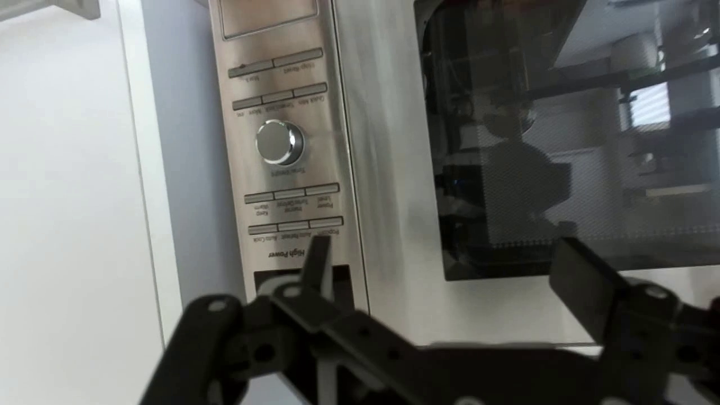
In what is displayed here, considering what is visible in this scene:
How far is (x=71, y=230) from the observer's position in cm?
31.3

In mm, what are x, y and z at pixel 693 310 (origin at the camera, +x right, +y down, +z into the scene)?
(93, 30, 116)

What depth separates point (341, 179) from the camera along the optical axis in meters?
0.262

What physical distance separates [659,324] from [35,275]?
398 mm

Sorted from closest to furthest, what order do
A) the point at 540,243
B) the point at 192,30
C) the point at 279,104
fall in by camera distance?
the point at 540,243 < the point at 279,104 < the point at 192,30

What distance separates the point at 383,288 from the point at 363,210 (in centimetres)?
5.3

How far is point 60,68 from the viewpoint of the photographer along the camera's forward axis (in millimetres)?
309

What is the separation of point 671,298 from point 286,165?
0.213m

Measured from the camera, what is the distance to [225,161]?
336 millimetres

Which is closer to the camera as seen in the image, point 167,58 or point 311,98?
point 311,98

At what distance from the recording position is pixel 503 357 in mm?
92

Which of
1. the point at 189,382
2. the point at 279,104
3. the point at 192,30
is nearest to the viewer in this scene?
the point at 189,382

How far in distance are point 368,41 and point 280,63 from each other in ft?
0.198

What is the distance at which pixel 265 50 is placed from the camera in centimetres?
26.3

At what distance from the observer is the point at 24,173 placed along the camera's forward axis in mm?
322

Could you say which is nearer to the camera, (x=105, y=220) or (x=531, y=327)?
(x=531, y=327)

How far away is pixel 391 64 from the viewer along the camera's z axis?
27.1cm

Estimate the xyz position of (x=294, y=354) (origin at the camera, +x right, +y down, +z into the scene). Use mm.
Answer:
(-19, 42, 116)

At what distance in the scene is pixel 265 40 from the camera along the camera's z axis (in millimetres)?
262

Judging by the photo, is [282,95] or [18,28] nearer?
[282,95]

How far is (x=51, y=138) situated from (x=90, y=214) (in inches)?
2.63

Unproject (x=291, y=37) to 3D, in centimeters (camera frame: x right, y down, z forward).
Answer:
(-4.4, -10.4, 25.6)

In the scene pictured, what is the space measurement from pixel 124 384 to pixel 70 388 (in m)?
0.051
